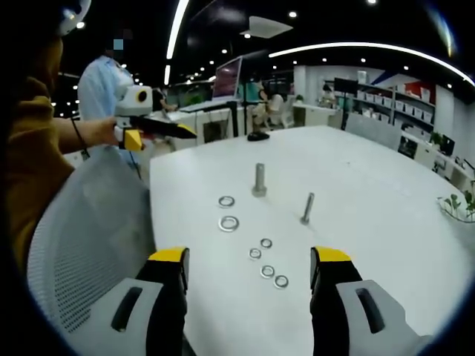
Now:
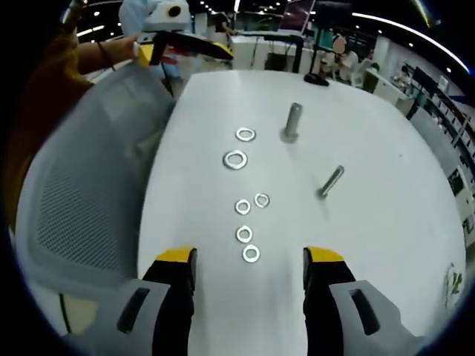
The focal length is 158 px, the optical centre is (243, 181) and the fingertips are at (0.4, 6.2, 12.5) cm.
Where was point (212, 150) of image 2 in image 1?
[205, 221]
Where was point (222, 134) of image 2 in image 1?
[207, 207]
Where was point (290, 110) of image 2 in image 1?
[256, 171]
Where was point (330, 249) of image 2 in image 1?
[337, 249]
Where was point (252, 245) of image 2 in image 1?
[277, 276]
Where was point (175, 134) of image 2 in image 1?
[164, 216]
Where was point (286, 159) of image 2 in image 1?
[265, 209]
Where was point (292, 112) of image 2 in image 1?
[257, 171]
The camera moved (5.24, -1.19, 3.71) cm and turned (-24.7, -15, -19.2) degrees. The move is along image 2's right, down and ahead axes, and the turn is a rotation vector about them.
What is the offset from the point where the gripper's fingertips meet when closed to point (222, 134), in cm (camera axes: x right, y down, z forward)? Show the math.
Match in image 1: (207, 207)
Lens distortion: small
Corrected for the turn = (207, 207) rotated by (24.7, 15, 19.2) degrees = (253, 132)
Disparity in x = 253 − 222 = 31 px
Pixels from centre = 253 − 243 = 10 px
Depth = (focal length × move right − pixels from centre × move ahead) ÷ disparity = (158 × 5.24 − 10 × 3.71) ÷ 31 = (827.92 − 37.1) ÷ 31 = 790.82 ÷ 31 = 25.5 cm
Right of the camera ≈ -3.5 cm
Down from the camera ≈ -7.8 cm
Offset = (right, down, depth) − fingertips = (-3.5, -7.8, 25.5) − (0.4, 6.2, 12.5) = (-3.9, -14.0, 13.0) cm
Between the fingers? no
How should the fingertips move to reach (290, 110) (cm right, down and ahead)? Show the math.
Match in image 1: (256, 171)
Lens distortion: too large to triangulate
Depth ≈ 21.3 cm
Right of the camera ≈ 7.1 cm
Down from the camera ≈ -10.6 cm
Offset = (right, down, depth) − fingertips = (7.1, -10.6, 21.3) − (0.4, 6.2, 12.5) = (6.7, -16.8, 8.8) cm
Between the fingers? no
